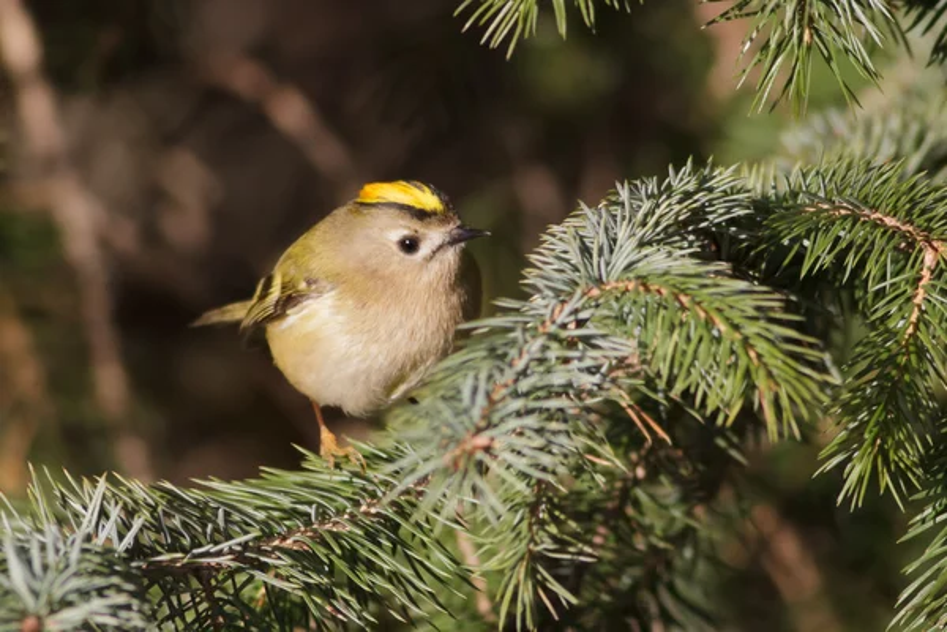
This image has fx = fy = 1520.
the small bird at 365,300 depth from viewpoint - 36.0 centimeters
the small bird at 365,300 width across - 4.4 centimeters
